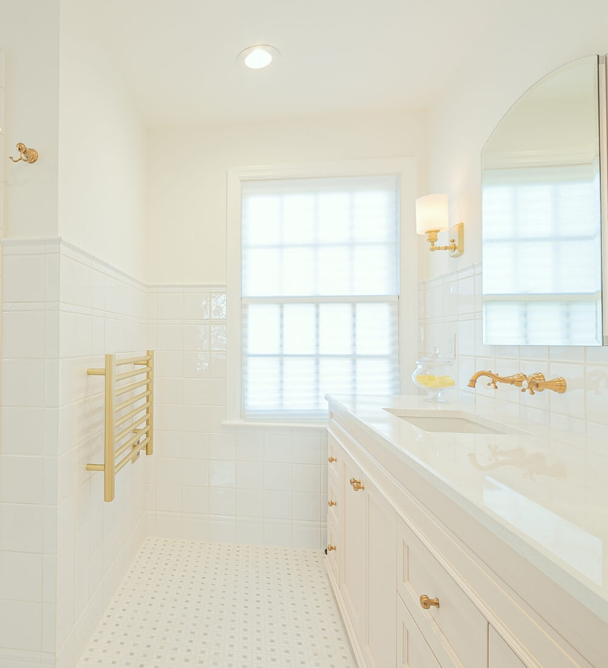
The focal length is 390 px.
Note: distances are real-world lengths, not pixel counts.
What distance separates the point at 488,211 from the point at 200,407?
1818 mm

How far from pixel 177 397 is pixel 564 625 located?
2163mm

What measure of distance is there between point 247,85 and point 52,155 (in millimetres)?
1101

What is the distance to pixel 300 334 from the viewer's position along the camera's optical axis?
2340 mm

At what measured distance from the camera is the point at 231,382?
232 centimetres

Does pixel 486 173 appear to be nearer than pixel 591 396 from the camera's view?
No

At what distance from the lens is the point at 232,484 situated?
230 centimetres

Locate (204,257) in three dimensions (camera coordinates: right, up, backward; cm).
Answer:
(-60, 46, -236)

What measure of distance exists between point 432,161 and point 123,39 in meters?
1.65

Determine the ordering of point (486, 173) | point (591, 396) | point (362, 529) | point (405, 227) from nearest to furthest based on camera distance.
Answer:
point (591, 396)
point (362, 529)
point (486, 173)
point (405, 227)

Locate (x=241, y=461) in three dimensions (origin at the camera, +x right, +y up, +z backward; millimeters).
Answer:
(-373, -755, -2305)

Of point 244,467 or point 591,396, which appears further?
point 244,467

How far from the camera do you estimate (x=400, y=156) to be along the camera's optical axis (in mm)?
2295

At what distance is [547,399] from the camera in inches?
49.9

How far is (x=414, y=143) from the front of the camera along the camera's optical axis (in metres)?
2.29

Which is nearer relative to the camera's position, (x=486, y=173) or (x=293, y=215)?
(x=486, y=173)

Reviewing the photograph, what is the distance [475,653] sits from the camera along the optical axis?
0.64 m

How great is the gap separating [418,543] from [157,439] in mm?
1885

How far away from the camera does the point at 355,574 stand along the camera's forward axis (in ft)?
4.62

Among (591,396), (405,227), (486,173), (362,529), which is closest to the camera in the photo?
(591,396)

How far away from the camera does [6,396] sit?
1397 millimetres

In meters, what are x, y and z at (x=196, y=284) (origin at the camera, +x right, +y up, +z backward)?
(-0.65, 0.30, -2.34)

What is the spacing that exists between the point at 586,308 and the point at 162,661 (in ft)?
6.17
